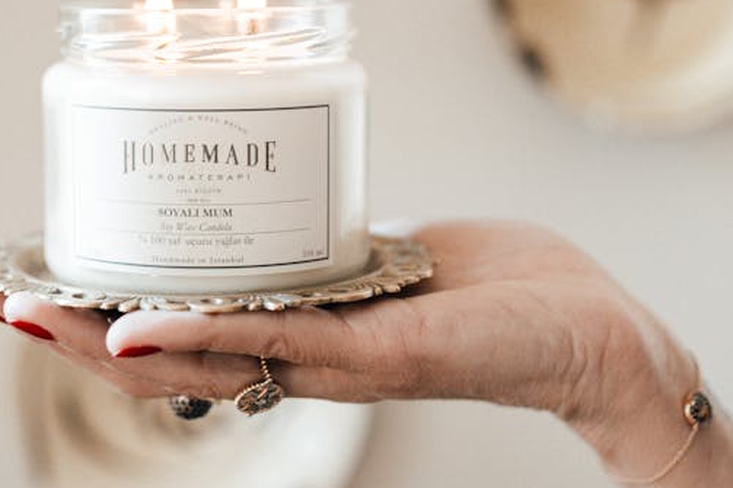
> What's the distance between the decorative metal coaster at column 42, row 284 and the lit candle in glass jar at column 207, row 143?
about 6.7cm
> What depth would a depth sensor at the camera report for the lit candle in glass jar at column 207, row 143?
about 54.2cm
